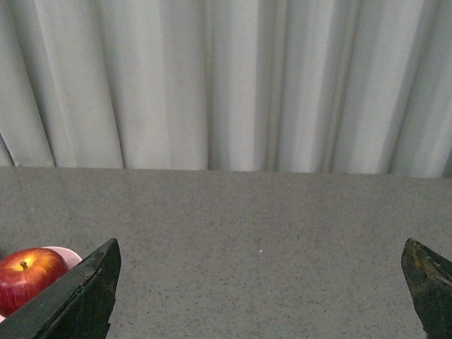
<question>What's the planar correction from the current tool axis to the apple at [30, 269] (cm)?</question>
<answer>21.6 cm to the left and 20.1 cm down</answer>
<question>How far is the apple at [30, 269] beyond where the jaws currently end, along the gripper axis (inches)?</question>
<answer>7.1 in</answer>
